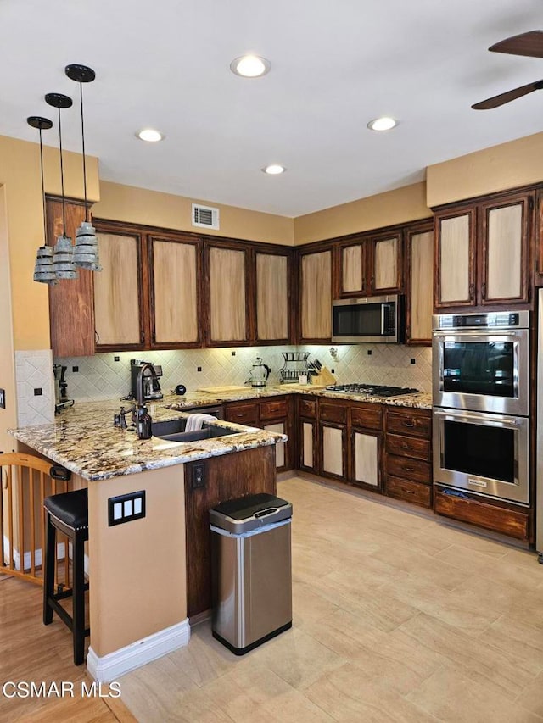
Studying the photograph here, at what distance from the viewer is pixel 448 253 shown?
3.79 meters

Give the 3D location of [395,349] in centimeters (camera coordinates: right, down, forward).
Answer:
(126, -12, 491)

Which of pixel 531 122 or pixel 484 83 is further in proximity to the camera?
pixel 531 122

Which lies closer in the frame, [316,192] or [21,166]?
[21,166]

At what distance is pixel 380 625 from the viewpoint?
8.43 feet

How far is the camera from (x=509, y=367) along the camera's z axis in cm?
338

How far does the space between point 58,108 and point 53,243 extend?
92 centimetres

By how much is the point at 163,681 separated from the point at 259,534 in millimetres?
746

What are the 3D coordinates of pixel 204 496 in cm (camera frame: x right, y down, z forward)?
(-35, 71, 255)

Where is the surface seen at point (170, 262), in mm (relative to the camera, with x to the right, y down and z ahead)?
(-947, -935, 4566)

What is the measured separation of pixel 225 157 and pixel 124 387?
2255 millimetres

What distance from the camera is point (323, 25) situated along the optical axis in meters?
2.05

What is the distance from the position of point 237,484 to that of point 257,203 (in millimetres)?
3247

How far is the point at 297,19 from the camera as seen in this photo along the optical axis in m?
2.01

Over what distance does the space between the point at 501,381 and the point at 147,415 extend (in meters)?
2.44

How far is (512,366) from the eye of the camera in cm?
336

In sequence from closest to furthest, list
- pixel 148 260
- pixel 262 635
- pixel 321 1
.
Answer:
pixel 321 1 < pixel 262 635 < pixel 148 260

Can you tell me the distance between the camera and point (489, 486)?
11.6 feet

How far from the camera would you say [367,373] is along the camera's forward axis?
5.21 meters

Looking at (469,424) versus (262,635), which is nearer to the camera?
(262,635)

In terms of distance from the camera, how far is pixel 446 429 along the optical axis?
3.78 m

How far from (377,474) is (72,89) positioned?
12.0 feet

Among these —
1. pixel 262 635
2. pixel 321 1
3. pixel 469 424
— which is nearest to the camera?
pixel 321 1
